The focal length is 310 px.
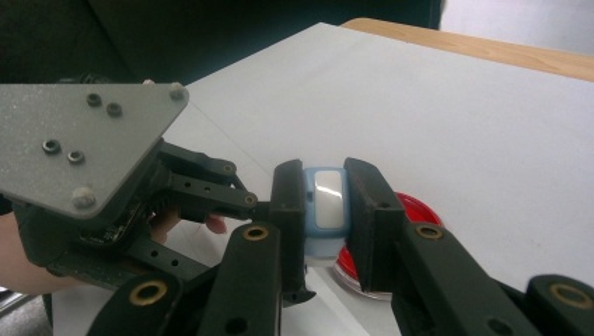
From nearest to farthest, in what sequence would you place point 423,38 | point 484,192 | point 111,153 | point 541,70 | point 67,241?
point 111,153 < point 67,241 < point 484,192 < point 541,70 < point 423,38

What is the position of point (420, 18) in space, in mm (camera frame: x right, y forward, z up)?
(544, 1309, 651)

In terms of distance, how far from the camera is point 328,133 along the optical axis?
320 mm

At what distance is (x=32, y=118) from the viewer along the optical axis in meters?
0.100

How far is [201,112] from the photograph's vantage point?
15.94 inches

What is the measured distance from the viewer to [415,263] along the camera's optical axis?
6.4 centimetres

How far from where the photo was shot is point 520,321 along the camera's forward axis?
0.047 meters

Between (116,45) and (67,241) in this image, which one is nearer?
(67,241)

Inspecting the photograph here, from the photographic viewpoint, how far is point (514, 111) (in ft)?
0.940

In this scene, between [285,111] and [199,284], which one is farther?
[285,111]

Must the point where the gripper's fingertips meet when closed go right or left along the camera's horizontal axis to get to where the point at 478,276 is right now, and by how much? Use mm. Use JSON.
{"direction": "right", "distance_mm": 26}

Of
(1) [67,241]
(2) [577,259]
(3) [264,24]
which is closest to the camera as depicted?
(1) [67,241]

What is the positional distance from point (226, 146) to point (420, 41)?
0.346 meters

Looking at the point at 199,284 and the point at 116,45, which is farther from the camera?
the point at 116,45

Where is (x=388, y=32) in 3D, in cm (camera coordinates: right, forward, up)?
(15.8, 51.1, 23.0)

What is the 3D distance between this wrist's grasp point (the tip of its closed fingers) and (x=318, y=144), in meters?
0.201

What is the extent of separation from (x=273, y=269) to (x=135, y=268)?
0.102 m

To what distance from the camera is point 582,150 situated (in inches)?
9.37

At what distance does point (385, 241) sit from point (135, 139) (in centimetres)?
9.1

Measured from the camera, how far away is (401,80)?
36.6 centimetres

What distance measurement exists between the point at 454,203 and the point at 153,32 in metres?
0.939

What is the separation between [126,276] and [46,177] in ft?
0.183

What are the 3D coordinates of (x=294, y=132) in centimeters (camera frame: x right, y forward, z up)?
(-0.1, 33.5, 4.0)

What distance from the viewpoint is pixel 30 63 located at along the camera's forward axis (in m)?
0.860

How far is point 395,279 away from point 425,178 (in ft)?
0.632

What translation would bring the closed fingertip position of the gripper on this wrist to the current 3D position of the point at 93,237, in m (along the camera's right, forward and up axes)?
(-0.094, 0.014, -0.020)

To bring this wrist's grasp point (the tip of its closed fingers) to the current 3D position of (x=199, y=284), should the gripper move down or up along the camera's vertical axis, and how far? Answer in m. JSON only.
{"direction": "down", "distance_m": 0.017}
